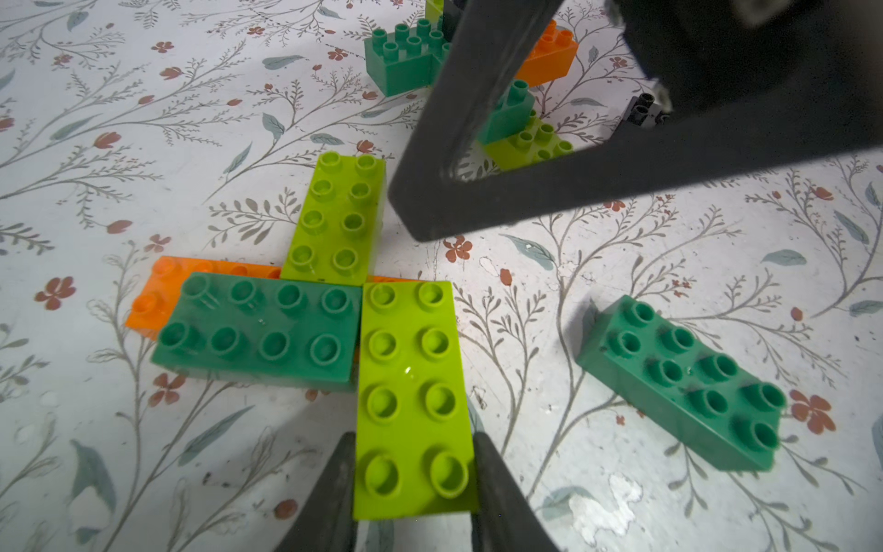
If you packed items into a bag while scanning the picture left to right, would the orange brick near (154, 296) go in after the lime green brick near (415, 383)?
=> No
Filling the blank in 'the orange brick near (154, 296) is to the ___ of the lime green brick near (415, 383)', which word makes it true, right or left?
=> Left
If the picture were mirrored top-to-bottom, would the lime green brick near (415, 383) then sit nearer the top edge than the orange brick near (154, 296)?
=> Yes
